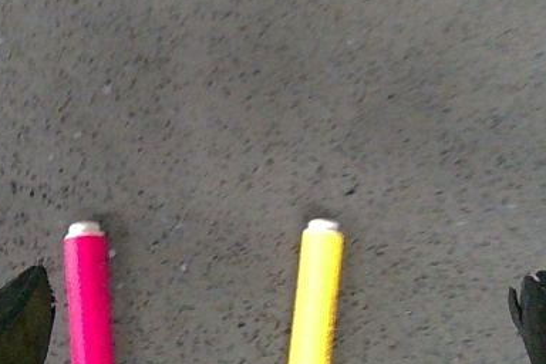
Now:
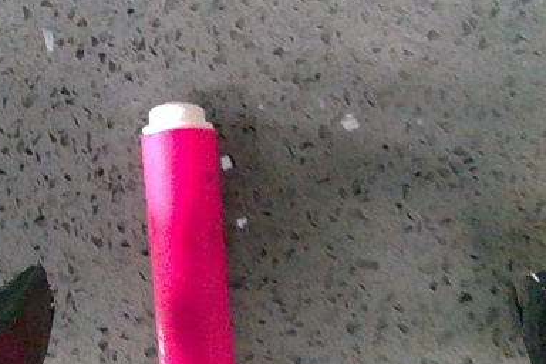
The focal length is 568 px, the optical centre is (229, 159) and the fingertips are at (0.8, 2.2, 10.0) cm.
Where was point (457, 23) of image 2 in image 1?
[236, 175]
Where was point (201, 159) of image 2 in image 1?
[96, 253]
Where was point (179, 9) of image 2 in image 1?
[88, 169]
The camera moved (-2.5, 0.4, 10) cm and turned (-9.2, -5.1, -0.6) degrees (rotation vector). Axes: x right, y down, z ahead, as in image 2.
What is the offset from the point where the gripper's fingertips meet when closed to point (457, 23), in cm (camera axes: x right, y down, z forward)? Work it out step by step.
In image 1: (236, 175)
Lens distortion: small
With the camera's turn undone = (236, 175) rotated by (9.2, 5.1, 0.6) degrees = (287, 83)
Parallax in x = 287 − 457 = -170 px
Pixels from centre = 287 − 229 = 58 px
Depth = (focal length × move right − pixels from centre × move ahead) / parallax = (568 × (-2.5) − 58 × 10) / (-170) = (-1420 − 580) / (-170) = -2000 / (-170) = 11.8 cm
Right of the camera = (x − centre x) × depth / focal length = (457 − 229) × 11.8 / 568 = 4.7 cm
Down from the camera = (y − centre y) × depth / focal length = (23 − 159) × 11.8 / 568 = -2.8 cm
Offset = (right, down, depth) − fingertips = (4.7, -2.8, 11.8) − (0.8, 2.2, 10.0) = (3.9, -5.0, 1.8) cm
Would closing now pinch that exact spot? no
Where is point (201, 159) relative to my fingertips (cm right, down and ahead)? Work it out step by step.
In image 1: (96, 253)
Lens distortion: small
With the camera's turn undone = (96, 253) rotated by (9.2, 5.1, 0.6) degrees = (149, 159)
Parallax in x = 149 − 201 = -52 px
Pixels from centre = 149 − 229 = -80 px
Depth = (focal length × move right − pixels from centre × move ahead) / parallax = (568 × (-2.5) − (-80) × 10) / (-52) = (-1420 − (-800)) / (-52) = -620 / (-52) = 11.9 cm
Right of the camera = (x − centre x) × depth / focal length = (201 − 229) × 11.9 / 568 = -0.6 cm
Down from the camera = (y − centre y) × depth / focal length = (159 − 159) × 11.9 / 568 = 0.0 cm
Offset = (right, down, depth) − fingertips = (-0.6, 0.0, 11.9) − (0.8, 2.2, 10.0) = (-1.4, -2.2, 1.9) cm
Would closing now pinch that exact spot? no
